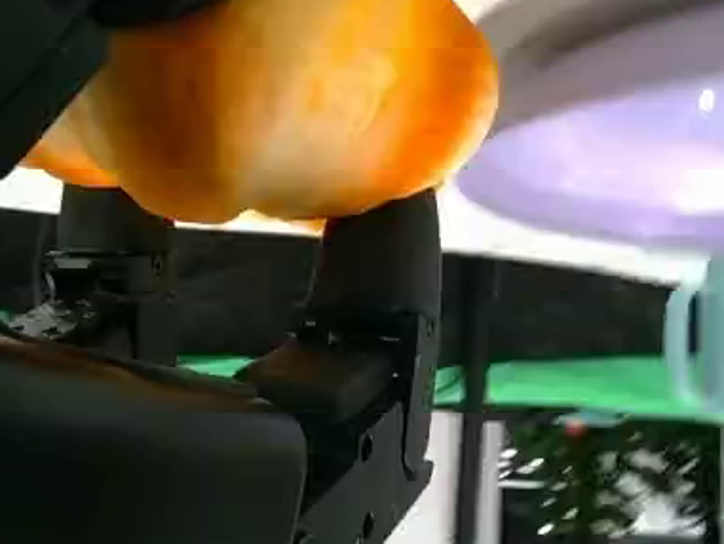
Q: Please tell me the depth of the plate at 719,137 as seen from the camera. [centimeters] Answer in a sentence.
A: From where the picture was taken, the plate at 719,137 is about 25.2 cm away.
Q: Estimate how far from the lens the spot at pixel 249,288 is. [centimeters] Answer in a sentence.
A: The spot at pixel 249,288 appears at a camera distance of 71.4 cm.
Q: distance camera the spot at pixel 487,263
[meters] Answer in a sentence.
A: The distance between the lens and the spot at pixel 487,263 is 0.795 m.
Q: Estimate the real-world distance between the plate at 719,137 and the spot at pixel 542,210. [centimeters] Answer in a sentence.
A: Taking depth into account, the plate at 719,137 and the spot at pixel 542,210 are 6.4 cm apart.
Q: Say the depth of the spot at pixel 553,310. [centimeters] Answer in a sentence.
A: The camera is separated from the spot at pixel 553,310 by 82.6 cm.
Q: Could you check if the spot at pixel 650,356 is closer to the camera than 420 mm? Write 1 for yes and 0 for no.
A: 0
